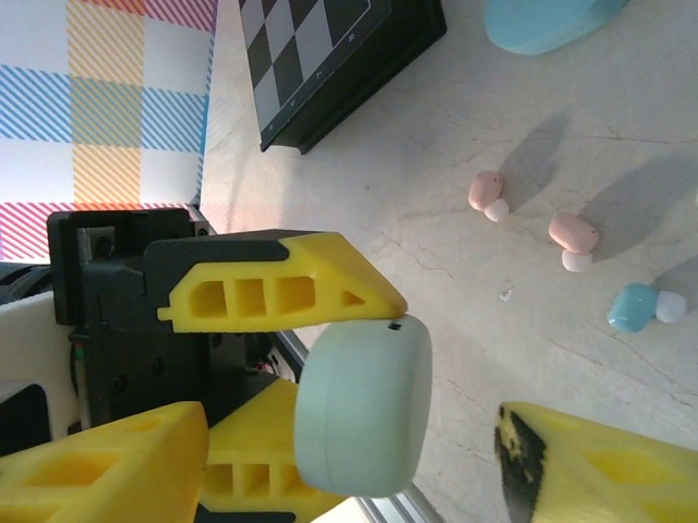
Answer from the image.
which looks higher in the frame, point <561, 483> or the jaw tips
the jaw tips
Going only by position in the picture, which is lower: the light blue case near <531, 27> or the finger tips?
the finger tips
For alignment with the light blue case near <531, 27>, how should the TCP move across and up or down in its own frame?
80 millimetres right, then 83 millimetres up
